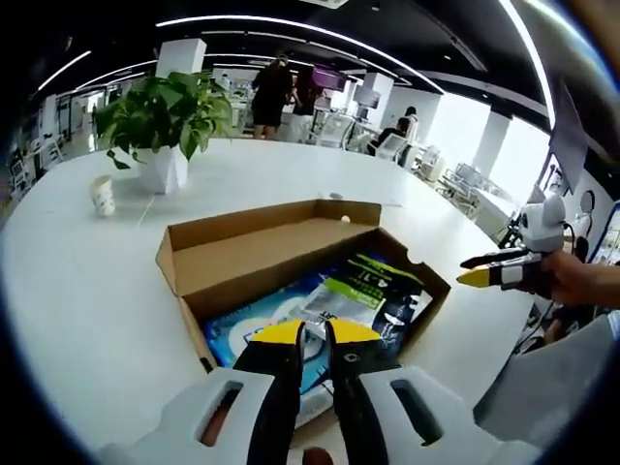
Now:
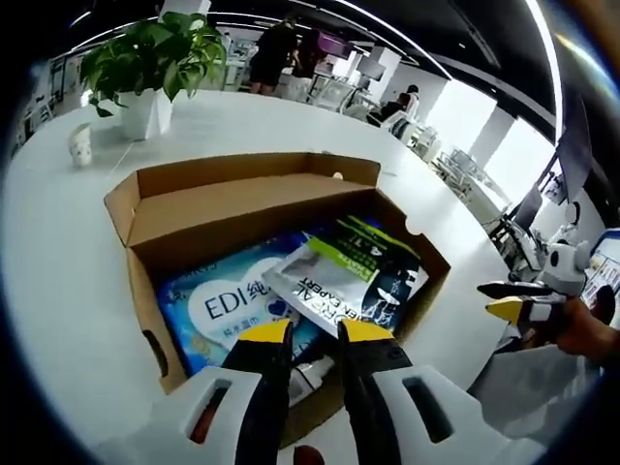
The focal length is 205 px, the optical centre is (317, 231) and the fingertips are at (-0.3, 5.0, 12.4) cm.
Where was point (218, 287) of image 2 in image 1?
[253, 324]
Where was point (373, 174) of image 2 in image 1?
[376, 215]
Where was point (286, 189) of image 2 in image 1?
[303, 236]
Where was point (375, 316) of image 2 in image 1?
[383, 336]
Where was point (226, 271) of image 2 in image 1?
[259, 311]
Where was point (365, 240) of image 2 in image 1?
[372, 275]
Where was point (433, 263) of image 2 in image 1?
[434, 286]
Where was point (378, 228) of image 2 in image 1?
[384, 262]
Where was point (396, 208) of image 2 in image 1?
[398, 243]
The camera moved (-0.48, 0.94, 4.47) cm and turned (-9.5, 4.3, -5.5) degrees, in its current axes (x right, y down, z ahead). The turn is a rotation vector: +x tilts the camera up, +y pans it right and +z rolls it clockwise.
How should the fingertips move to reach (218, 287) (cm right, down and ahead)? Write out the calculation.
In image 1: (253, 324)
Lens distortion: too large to triangulate
Depth by eye ≈ 16.0 cm
Right of the camera ≈ -8.7 cm
Down from the camera ≈ 4.9 cm
Offset = (right, down, depth) − fingertips = (-8.7, 4.9, 16.0) − (-0.3, 5.0, 12.4) = (-8.4, -0.1, 3.6) cm
Would closing now pinch that exact spot? no
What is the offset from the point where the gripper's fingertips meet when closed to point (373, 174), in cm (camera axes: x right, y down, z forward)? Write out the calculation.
In image 1: (376, 215)
Lens distortion: too large to triangulate
Depth by eye ≈ 27.9 cm
Right of the camera ≈ 8.0 cm
Down from the camera ≈ -8.1 cm
Offset = (right, down, depth) − fingertips = (8.0, -8.1, 27.9) − (-0.3, 5.0, 12.4) = (8.3, -13.1, 15.5) cm
Would closing now pinch that exact spot? no
